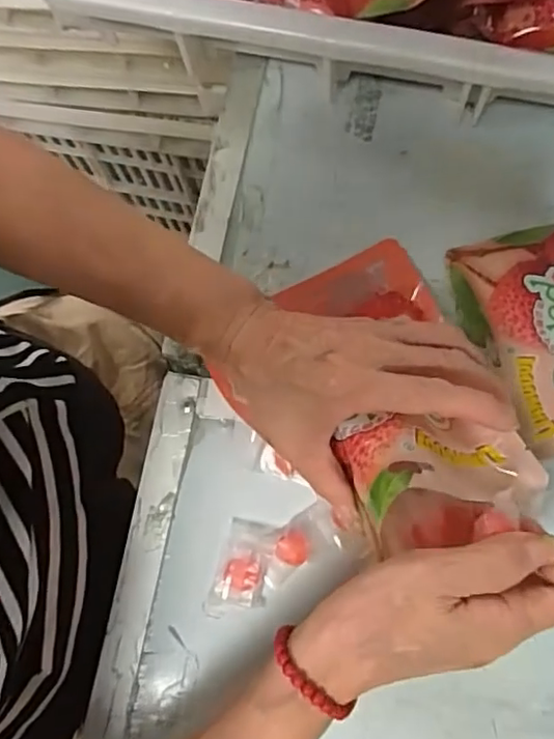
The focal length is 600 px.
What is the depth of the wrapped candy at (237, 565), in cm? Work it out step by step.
Edges: (239, 518), (217, 613)
True size ≈ 6.0 cm
Apparent size = √((239 − 217)² + (613 − 518)²) = 98 px
Distance from the camera = focal length × true size ÷ apparent size = 600 × 6.0 ÷ 98 = 36.7 cm
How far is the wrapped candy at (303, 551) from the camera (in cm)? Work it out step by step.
Edges: (265, 577), (337, 528)
True size ≈ 5.4 cm
Apparent size = √((337 − 265)² + (577 − 528)²) = 87 px
Distance from the camera = focal length × true size ÷ apparent size = 600 × 5.4 ÷ 87 = 37.2 cm
